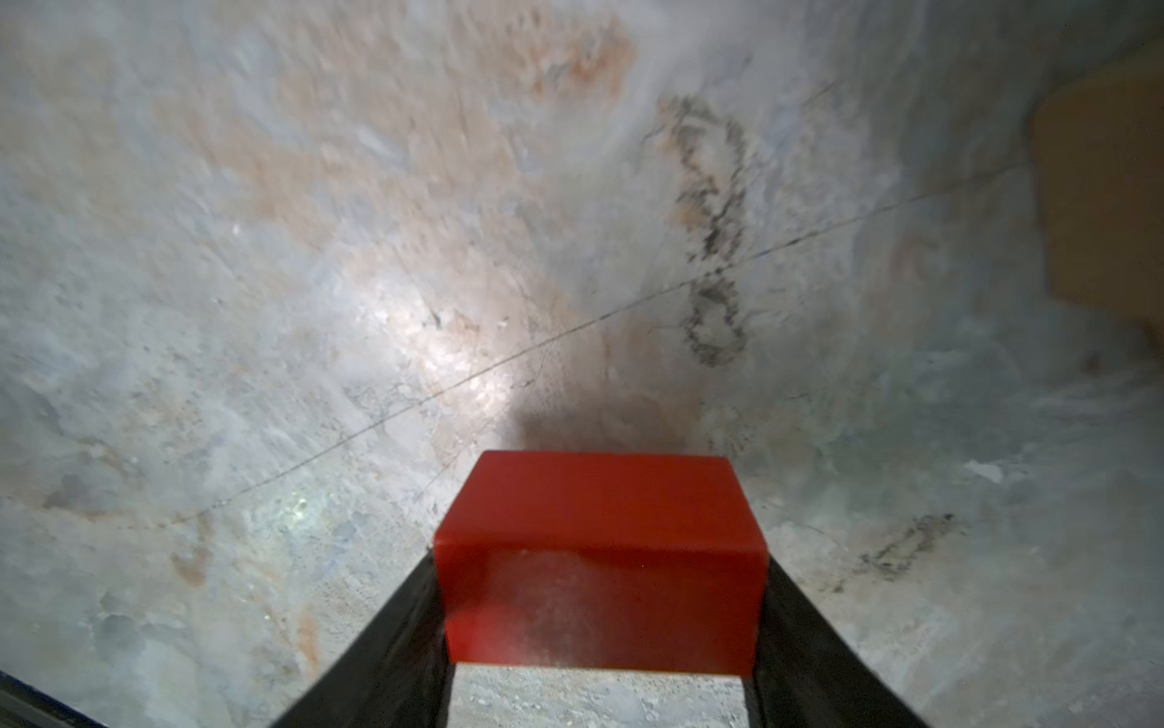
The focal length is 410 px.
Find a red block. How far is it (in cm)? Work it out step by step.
Location: (604, 557)
Endpoints: (434, 552), (766, 568)
Size in the image = sqrt((766 - 434)^2 + (568 - 552)^2) = 332 px
Real size: about 6.1 cm
Depth = focal length * real size / size in the image = 410 * 6.1 / 332 = 7.5 cm
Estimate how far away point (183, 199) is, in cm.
9.3
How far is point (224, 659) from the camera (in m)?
0.133
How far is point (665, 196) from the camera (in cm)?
9.3
